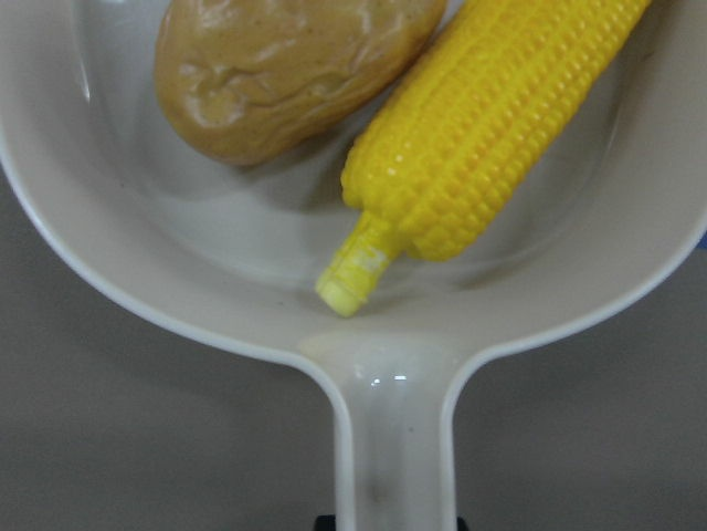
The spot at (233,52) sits 13.8 cm from the camera.
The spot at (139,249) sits 15.7 cm from the camera.
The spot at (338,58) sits 14.3 cm from the camera.
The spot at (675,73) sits 16.1 cm from the camera.
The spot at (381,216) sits 14.9 cm from the camera.
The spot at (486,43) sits 14.9 cm from the camera.
